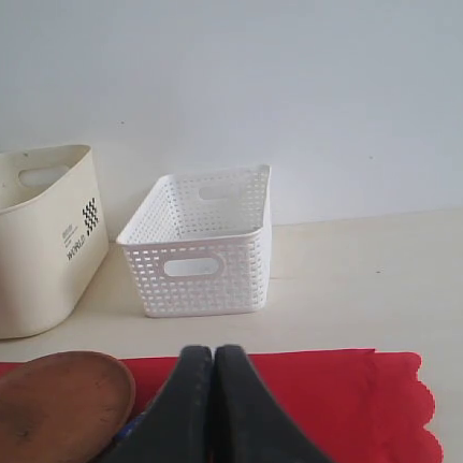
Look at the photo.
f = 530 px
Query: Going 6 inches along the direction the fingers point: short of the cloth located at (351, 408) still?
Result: yes
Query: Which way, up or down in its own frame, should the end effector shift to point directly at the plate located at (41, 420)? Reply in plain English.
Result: To aim directly at the plate located at (41, 420), the end effector must shift, in its own frame, down.
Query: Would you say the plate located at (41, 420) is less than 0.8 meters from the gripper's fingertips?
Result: yes
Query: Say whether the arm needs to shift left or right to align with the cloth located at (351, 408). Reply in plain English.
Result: To line up with the cloth located at (351, 408), the gripper must shift right.
